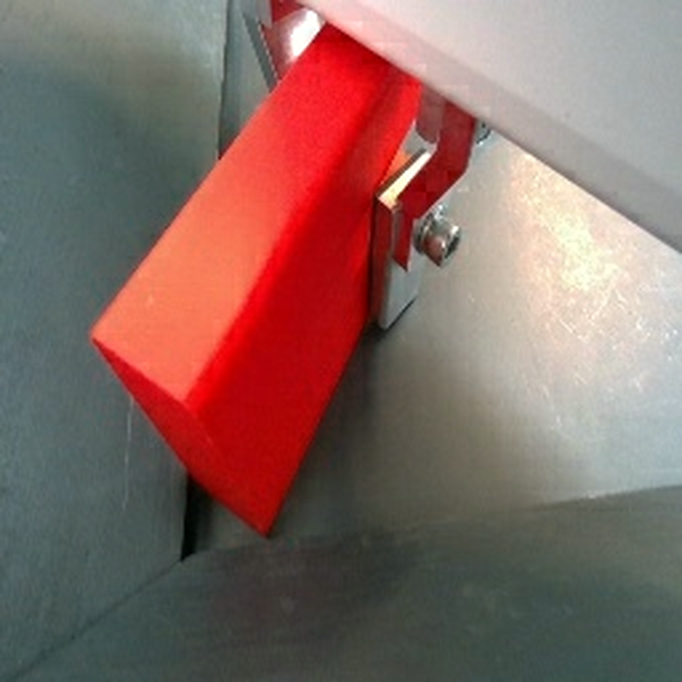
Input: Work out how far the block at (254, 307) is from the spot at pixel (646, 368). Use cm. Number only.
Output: 12.6
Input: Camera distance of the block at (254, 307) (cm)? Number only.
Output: 7.5
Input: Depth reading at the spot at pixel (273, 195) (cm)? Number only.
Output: 8.4
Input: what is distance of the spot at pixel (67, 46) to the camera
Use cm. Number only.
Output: 14.3
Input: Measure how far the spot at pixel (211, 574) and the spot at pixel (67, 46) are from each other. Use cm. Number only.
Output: 14.2
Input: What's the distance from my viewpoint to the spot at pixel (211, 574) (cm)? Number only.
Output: 9.9
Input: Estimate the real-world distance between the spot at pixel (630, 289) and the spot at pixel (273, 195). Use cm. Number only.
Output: 13.0
